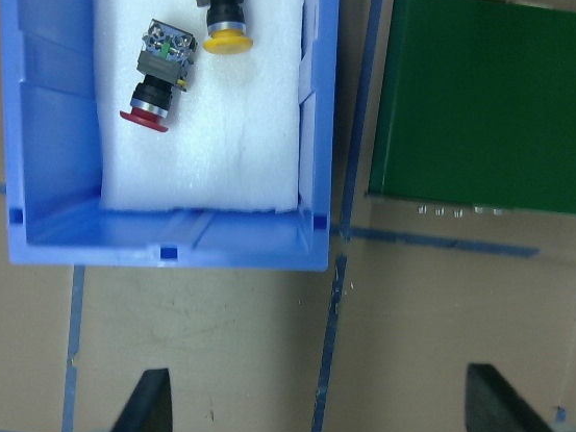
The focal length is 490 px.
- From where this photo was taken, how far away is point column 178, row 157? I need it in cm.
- 39.2 centimeters
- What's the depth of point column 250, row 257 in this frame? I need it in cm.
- 30.3 centimeters
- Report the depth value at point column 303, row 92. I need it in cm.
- 35.3 centimeters
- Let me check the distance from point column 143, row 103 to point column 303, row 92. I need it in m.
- 0.121 meters
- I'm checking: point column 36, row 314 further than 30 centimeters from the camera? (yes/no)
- yes
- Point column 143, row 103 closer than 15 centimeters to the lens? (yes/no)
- no
